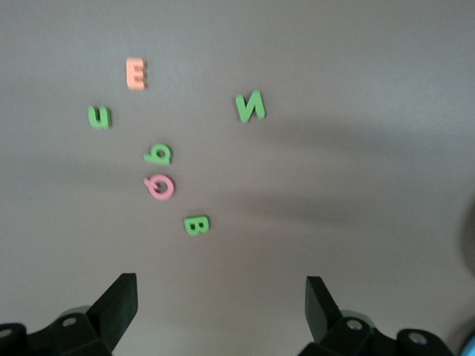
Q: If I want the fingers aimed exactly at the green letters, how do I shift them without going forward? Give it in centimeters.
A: left: 9.2 and up: 7.9
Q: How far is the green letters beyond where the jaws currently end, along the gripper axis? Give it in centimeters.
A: 20.9
